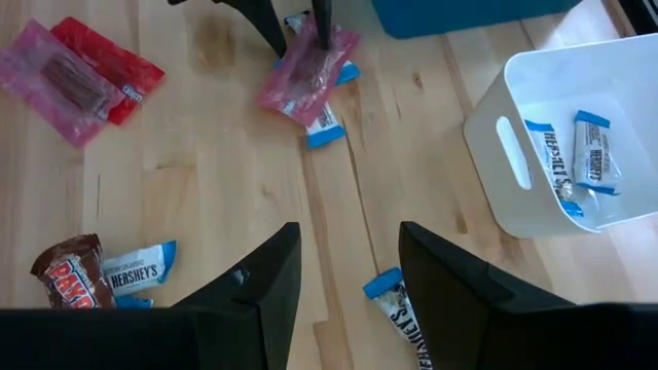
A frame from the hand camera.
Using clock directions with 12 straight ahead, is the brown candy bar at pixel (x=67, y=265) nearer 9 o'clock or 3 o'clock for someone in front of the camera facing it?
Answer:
3 o'clock
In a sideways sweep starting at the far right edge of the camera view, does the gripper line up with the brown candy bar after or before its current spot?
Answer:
after
